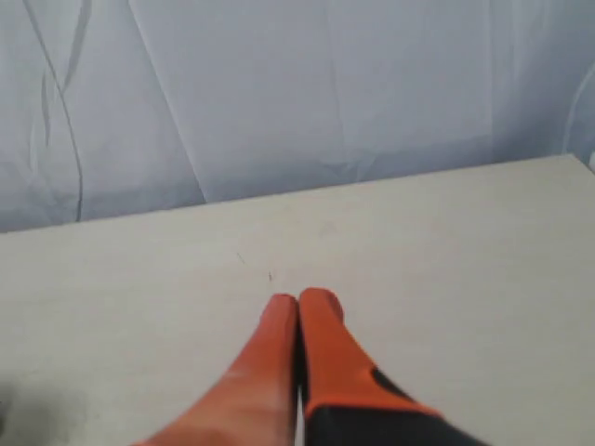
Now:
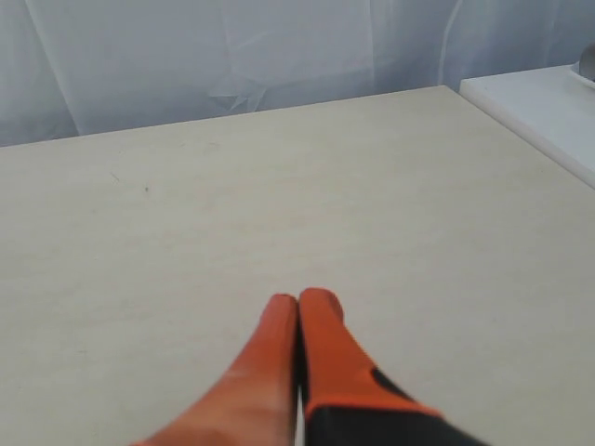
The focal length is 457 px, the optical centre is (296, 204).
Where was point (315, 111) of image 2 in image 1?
[428, 185]
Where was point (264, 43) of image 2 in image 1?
[378, 116]
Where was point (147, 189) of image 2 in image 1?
[271, 279]
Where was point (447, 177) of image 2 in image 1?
[578, 293]
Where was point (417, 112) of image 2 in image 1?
[541, 194]
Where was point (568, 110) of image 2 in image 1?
out of view
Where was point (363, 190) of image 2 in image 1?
[485, 302]
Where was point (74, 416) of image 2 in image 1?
out of view
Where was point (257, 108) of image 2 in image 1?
[367, 173]
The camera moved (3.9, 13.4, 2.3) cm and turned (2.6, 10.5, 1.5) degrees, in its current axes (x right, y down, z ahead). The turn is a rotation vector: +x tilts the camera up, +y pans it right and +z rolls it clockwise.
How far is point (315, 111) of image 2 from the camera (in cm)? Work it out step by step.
Match in image 1: (428, 185)
Lens distortion: small
Without the rotation = (428, 185) rotated by (-2.6, -10.5, -1.5) degrees = (341, 204)
Disparity in y = 204 - 111 = 93 px
Pixels from centre = 204 - 204 = 0 px
Depth = (focal length × move down - pixels from centre × move ahead) / disparity = (457 × 13.4 - 0 × 2.3) / 93 = (6123.8 - 0) / 93 = 6123.8 / 93 = 65.8 cm
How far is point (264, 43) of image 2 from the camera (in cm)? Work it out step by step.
Match in image 1: (378, 116)
Lens distortion: small
Without the rotation = (378, 116) rotated by (-2.6, -10.5, -1.5) degrees = (291, 138)
Disparity in y = 138 - 43 = 95 px
Pixels from centre = 138 - 204 = -66 px
Depth = (focal length × move down - pixels from centre × move ahead) / disparity = (457 × 13.4 - (-66) × 2.3) / 95 = (6123.8 - (-151.8)) / 95 = 6275.6 / 95 = 66.1 cm
